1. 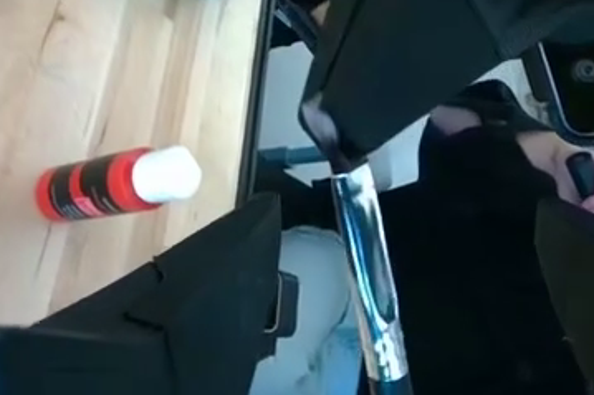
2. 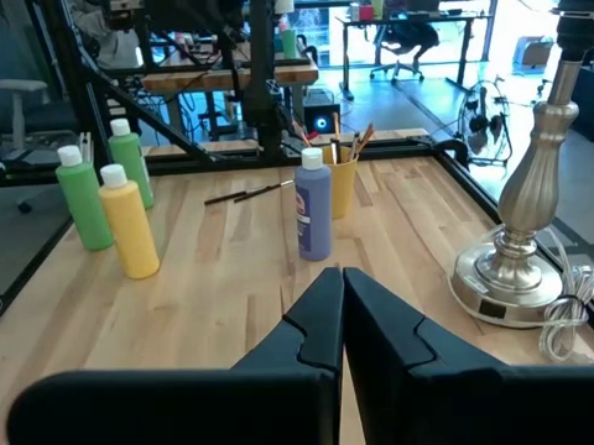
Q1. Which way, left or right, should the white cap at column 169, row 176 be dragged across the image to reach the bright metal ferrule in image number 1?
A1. Right

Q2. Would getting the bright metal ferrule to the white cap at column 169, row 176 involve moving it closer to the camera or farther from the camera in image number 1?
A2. Farther

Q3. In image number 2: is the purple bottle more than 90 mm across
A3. No

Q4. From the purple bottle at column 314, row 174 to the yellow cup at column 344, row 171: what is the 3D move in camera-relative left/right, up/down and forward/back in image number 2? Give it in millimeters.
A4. Right by 48 mm / up by 19 mm / forward by 114 mm

